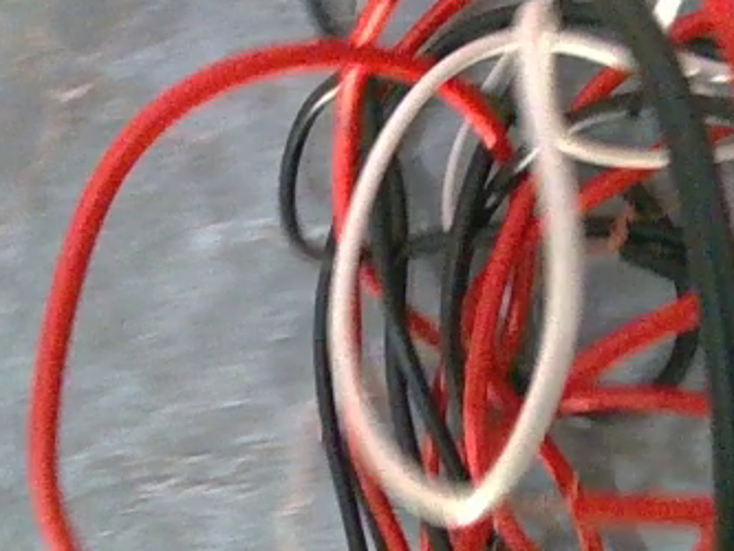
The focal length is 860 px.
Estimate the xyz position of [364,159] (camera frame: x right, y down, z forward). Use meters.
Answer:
(0.000, -0.019, 0.148)

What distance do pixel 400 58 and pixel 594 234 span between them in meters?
0.041

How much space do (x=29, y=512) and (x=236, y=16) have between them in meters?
0.139

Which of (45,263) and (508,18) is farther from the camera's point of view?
(45,263)

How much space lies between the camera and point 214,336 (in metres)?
0.182

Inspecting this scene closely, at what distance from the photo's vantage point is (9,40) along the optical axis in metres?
0.208

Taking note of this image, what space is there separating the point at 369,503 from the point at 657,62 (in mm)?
111

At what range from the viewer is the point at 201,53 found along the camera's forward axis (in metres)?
0.176

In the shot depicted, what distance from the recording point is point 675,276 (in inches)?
4.97

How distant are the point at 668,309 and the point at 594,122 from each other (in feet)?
0.099

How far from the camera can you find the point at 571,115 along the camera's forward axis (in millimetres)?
130

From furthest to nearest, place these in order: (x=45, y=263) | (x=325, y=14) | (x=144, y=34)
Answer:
(x=45, y=263) → (x=144, y=34) → (x=325, y=14)

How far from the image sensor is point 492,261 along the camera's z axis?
131 mm

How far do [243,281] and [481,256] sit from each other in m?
0.056

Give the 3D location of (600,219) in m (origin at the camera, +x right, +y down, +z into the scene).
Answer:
(0.036, -0.009, 0.132)

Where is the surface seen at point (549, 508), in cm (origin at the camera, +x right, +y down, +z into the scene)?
(3.1, 4.0, 14.3)

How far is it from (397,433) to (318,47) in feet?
0.220

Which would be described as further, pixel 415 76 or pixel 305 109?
pixel 305 109

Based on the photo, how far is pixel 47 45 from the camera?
20.1cm

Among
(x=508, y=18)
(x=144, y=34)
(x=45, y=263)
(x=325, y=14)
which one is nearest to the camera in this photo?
(x=508, y=18)

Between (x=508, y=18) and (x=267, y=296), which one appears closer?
(x=508, y=18)

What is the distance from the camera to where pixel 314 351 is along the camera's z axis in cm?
16.8

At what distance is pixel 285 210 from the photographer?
0.544ft
